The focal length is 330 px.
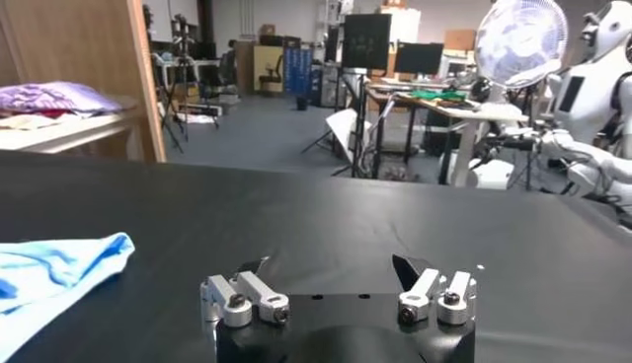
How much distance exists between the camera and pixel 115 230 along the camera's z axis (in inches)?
15.95

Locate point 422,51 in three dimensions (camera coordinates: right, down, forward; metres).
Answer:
(1.144, -1.484, 3.547)

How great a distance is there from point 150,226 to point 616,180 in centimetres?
164.7

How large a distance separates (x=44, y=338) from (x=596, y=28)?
1.957 m

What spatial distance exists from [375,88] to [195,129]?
2.468m

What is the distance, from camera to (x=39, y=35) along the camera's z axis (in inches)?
49.51

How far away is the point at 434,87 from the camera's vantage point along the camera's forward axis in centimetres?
292.6

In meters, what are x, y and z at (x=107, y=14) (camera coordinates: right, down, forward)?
(-0.832, -0.683, 1.271)

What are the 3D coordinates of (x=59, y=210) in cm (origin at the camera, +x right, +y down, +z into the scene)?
(-35.5, 3.2, 44.2)

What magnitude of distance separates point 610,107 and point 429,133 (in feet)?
7.748

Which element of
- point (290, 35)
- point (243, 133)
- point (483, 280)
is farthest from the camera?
point (290, 35)

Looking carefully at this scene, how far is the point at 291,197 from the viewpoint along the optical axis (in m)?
0.512

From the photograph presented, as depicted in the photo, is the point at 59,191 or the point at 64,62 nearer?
the point at 59,191

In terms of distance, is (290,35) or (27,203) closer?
(27,203)

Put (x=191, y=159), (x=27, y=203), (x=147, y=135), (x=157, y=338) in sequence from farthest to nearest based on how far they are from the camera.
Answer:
1. (x=191, y=159)
2. (x=147, y=135)
3. (x=27, y=203)
4. (x=157, y=338)

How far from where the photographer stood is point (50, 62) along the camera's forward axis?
4.249ft

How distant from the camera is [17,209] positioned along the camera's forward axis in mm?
439

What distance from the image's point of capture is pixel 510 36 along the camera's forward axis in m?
1.283

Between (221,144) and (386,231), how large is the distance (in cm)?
334.5

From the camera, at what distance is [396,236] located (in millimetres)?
423

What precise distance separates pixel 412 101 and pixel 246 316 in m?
1.809

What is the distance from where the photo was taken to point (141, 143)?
1210mm
